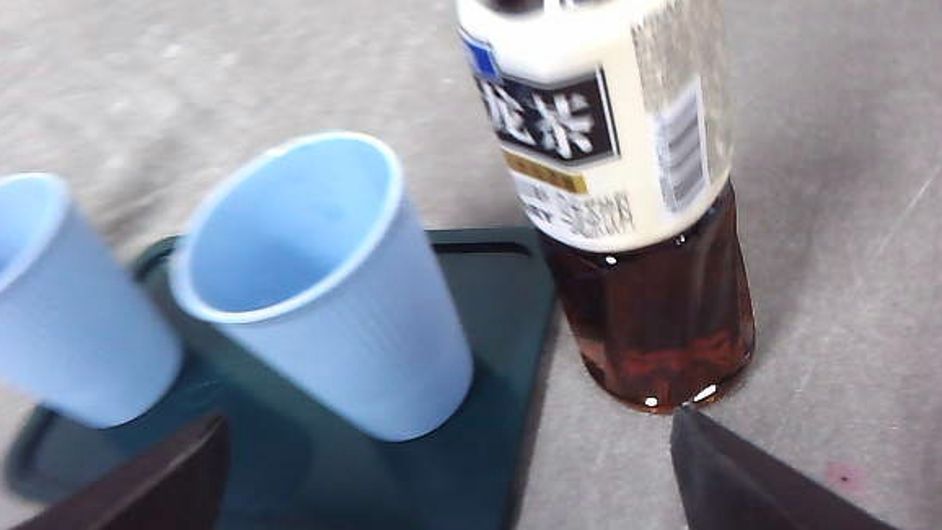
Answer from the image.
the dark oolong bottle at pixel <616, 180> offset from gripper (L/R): right by 3.8 cm
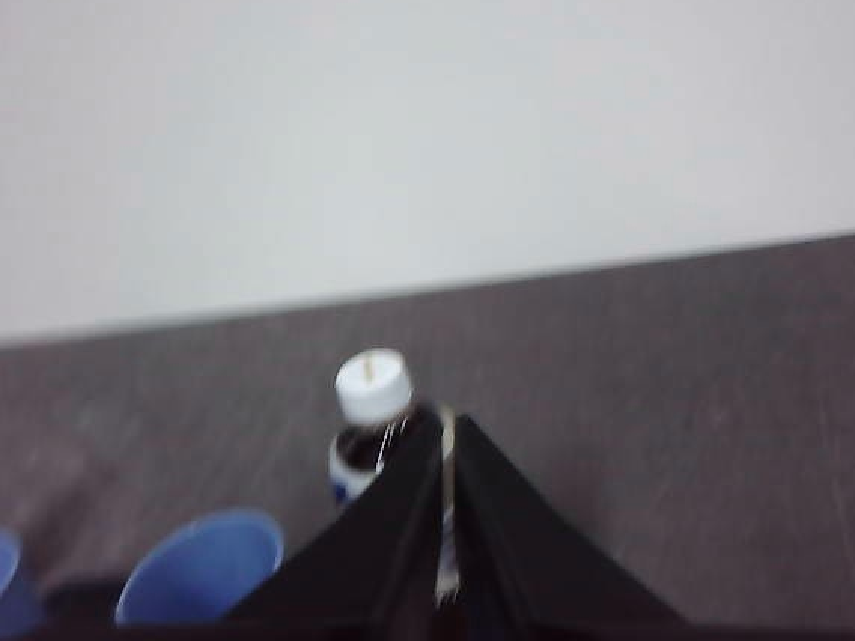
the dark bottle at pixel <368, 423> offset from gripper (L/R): left by 3.2 cm
